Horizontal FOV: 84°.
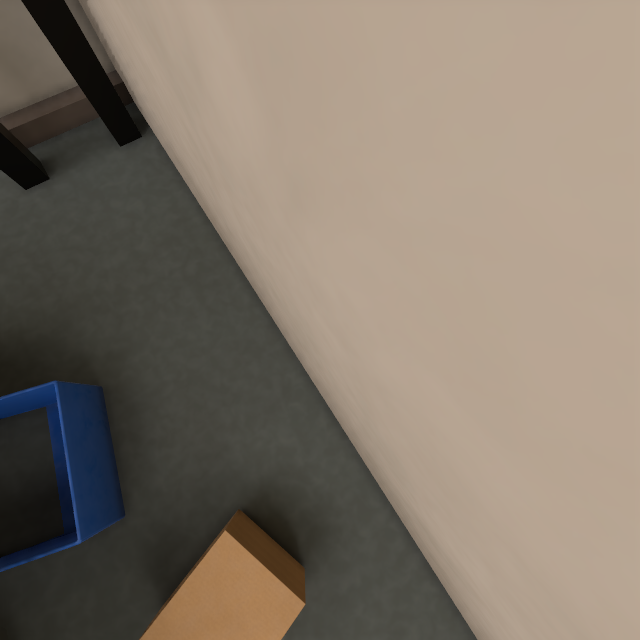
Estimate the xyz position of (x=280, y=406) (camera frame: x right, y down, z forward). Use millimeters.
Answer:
(-140, 306, 1254)

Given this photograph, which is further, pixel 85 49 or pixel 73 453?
pixel 85 49

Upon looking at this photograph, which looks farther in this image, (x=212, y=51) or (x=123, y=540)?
(x=123, y=540)

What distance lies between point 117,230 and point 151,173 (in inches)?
11.03

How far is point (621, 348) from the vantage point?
11.4 centimetres

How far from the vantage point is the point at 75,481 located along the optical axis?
0.962 metres

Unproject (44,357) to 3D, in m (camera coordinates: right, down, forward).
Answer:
(-0.972, 0.132, 1.252)

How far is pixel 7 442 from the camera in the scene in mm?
1177

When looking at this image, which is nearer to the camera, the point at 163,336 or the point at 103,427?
the point at 103,427

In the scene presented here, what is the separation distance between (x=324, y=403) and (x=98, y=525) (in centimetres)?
74.8

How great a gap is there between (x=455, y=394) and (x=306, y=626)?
123.8 cm

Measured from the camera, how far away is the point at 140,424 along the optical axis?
1214mm

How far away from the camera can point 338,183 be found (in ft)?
0.746

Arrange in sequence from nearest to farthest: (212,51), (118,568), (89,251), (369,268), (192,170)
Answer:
(369,268) < (212,51) < (192,170) < (118,568) < (89,251)

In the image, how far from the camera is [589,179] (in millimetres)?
95

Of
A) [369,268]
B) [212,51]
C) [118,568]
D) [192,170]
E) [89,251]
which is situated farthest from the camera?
[89,251]

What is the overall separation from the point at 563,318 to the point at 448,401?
15.0 centimetres

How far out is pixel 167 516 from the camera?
1148 millimetres

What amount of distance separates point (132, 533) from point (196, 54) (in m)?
1.313

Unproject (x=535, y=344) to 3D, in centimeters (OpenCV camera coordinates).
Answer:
(9.0, 1.0, 14.8)

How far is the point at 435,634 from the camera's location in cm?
110.7

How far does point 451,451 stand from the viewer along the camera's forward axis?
322mm

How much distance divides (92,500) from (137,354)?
470mm
